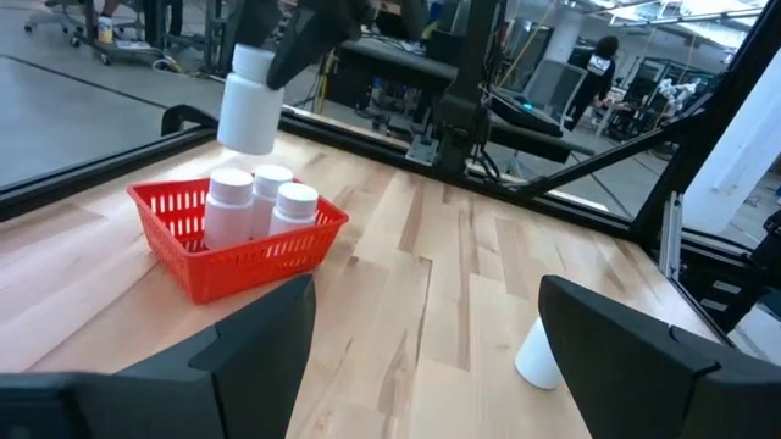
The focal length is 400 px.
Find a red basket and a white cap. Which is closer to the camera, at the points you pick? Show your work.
Red basket: pixel (215, 273), depth ≈ 29.3 cm
White cap: pixel (232, 181), depth ≈ 33.7 cm
Comparison: 29.3 < 33.7
Closer to the camera: red basket
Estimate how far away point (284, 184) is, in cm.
35.8
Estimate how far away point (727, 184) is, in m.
3.310
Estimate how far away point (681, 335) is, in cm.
7.0
